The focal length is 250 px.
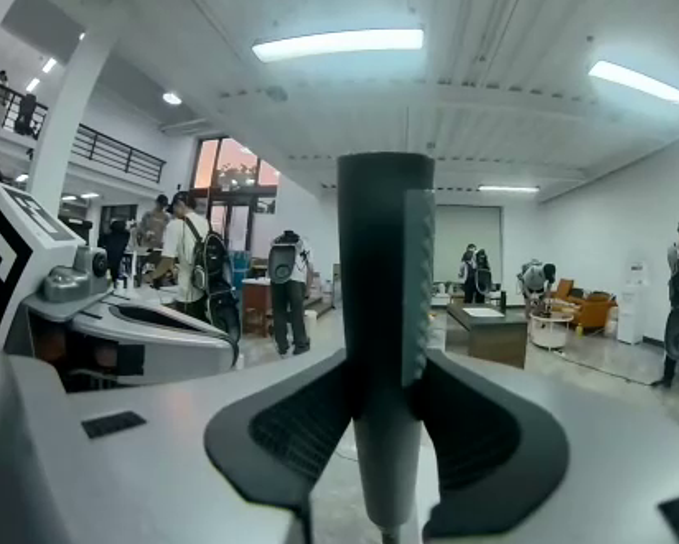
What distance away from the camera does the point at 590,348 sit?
232.7 centimetres

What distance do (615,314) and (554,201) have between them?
3034 millimetres

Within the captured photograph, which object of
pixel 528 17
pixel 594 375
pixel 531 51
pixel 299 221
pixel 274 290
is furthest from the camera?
pixel 299 221

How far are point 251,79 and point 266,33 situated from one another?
2.317ft

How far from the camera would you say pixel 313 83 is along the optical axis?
2.156m

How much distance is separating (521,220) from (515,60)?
4.613 metres

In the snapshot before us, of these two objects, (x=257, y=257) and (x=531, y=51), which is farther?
(x=257, y=257)

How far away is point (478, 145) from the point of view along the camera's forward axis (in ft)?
9.950

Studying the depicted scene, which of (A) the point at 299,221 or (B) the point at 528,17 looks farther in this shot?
(A) the point at 299,221

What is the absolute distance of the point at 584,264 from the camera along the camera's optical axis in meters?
3.382

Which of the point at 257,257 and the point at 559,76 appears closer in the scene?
the point at 559,76

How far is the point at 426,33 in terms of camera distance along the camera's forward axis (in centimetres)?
131.3

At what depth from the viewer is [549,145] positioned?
2.547m

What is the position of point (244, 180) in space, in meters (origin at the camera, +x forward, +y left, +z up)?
(6.996, 2.850, 2.570)

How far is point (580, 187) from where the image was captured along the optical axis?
10.737ft

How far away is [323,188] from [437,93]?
173.79 inches

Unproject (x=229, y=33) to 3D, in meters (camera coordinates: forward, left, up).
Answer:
(1.496, 1.034, 1.883)

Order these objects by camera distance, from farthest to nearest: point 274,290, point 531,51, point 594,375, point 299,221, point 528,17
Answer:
point 299,221 > point 274,290 > point 594,375 > point 531,51 > point 528,17

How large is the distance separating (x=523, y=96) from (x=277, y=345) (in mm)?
4029

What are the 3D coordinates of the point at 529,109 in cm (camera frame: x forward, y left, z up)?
(168.3, -185.1, 159.3)

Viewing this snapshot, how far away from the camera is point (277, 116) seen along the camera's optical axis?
9.435 ft

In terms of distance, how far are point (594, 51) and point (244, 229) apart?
792.7 centimetres

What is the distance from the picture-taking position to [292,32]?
4.854 ft
